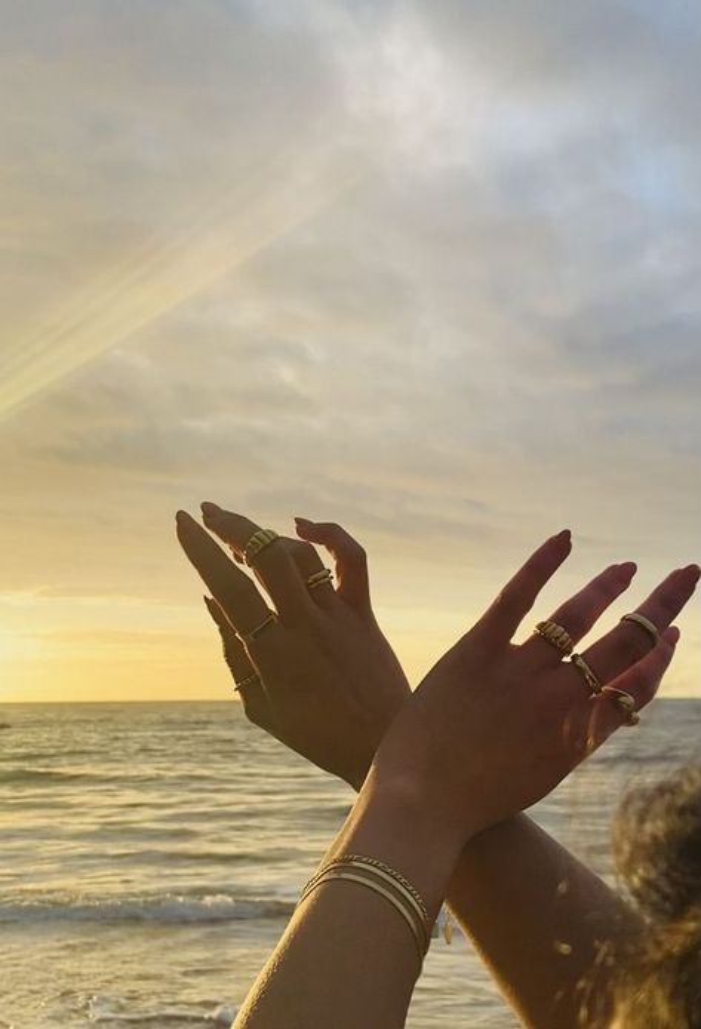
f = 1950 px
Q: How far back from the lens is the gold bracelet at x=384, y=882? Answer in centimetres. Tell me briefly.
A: About 94.4 cm.
